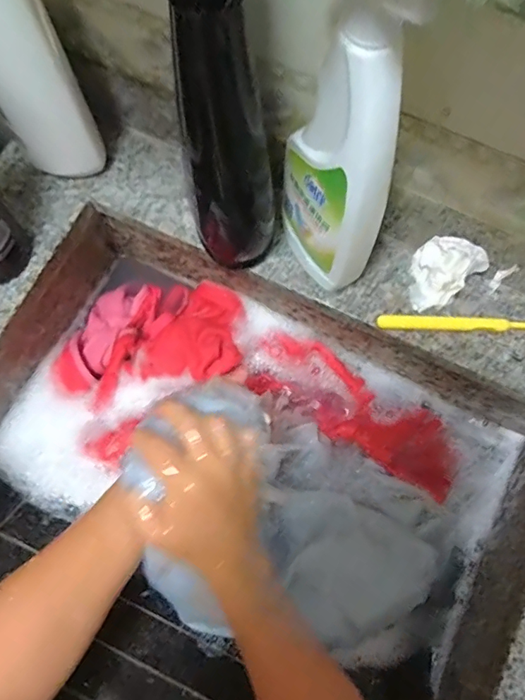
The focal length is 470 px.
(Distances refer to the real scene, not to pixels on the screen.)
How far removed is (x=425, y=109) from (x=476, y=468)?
34.9 cm

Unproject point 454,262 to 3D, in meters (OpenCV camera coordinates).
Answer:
(0.161, -0.070, 0.409)

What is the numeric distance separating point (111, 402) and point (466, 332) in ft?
1.165

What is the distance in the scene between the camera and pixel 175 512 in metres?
0.333

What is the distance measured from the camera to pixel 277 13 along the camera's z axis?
0.340m

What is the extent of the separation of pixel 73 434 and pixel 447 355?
1.229ft

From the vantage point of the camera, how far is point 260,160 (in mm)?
367

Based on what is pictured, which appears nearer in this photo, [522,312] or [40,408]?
[522,312]

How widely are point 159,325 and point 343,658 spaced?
0.384 meters

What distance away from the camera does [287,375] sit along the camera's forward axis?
52.2 cm

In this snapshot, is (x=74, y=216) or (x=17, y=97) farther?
(x=74, y=216)

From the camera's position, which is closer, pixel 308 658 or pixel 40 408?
pixel 308 658

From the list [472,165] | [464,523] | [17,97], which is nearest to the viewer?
[472,165]

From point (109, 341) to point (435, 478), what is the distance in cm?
38.1

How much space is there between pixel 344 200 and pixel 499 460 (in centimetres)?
33.8

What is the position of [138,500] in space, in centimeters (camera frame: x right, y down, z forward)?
(-9.1, 11.2, 33.9)

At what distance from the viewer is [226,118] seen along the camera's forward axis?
0.339 m

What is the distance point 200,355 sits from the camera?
495mm

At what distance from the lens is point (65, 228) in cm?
47.2

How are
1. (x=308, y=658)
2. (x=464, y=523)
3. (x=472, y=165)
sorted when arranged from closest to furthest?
(x=308, y=658) < (x=472, y=165) < (x=464, y=523)

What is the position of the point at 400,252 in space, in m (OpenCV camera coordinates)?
(0.129, -0.087, 0.457)

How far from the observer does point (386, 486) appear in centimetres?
48.0

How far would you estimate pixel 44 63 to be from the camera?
1.306 feet
